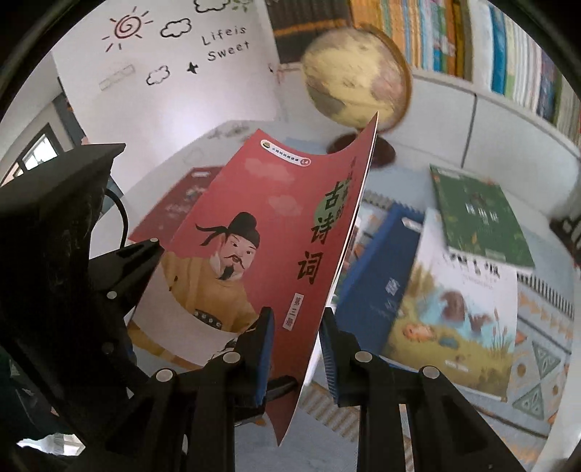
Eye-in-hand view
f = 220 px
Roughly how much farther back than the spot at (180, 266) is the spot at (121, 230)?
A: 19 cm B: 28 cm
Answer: B
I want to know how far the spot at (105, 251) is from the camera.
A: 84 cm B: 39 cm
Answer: B
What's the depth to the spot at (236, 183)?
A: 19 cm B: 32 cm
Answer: A
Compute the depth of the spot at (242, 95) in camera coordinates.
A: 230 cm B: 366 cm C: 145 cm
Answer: C
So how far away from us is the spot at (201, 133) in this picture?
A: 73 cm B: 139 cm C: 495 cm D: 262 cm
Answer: B
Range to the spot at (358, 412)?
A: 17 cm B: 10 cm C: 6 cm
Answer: A
